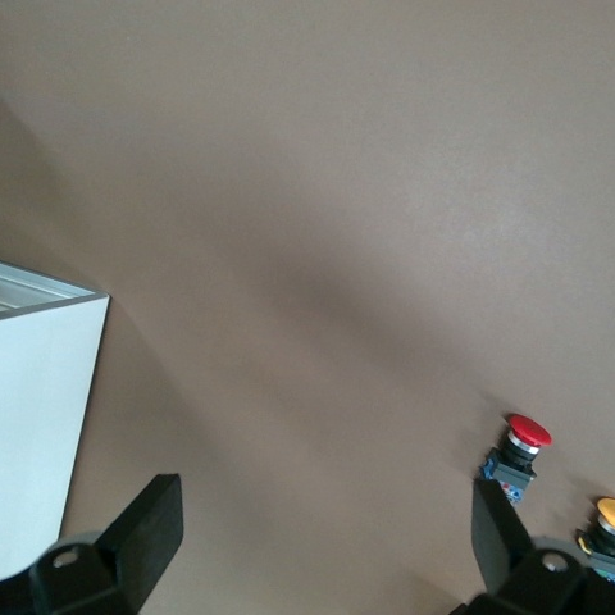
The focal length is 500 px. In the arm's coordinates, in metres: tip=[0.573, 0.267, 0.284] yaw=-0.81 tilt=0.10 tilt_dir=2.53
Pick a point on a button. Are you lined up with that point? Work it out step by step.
Button: at (528, 429)
Where the gripper would land: (381, 331)
Offset right in the image ≈ 0.127 m
Offset up in the image ≈ -0.081 m
Image right, in the arm's axes = (cos(yaw), sin(yaw)) = (cos(-0.81), sin(-0.81)) = (0.689, -0.724)
Image up, in the arm's axes = (-sin(yaw), cos(yaw)) = (0.724, 0.689)
Move = offset right × image right + offset up × image up = 0.127 × (0.689, -0.724) + (-0.081) × (0.724, 0.689) = (0.029, -0.148) m
New position = tip + move = (0.573, 0.267) + (0.029, -0.148) = (0.602, 0.119) m
Distance to move = √(0.029² + (-0.148)²) = 0.151 m
Lined up (within 0.02 m)? 0.151 ≥ 0.02, so no
